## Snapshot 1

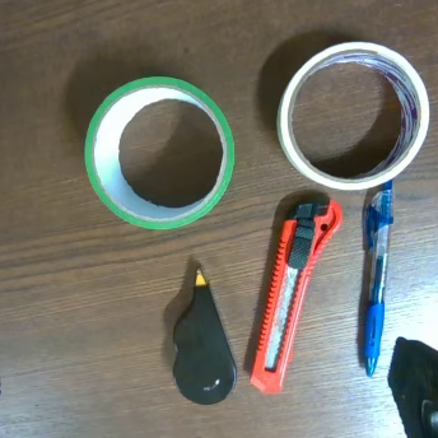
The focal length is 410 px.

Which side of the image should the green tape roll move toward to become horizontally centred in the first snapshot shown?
right
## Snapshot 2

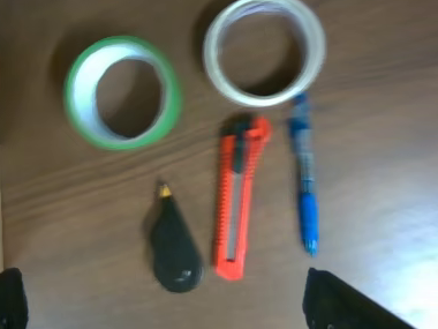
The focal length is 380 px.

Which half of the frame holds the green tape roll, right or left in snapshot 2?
left
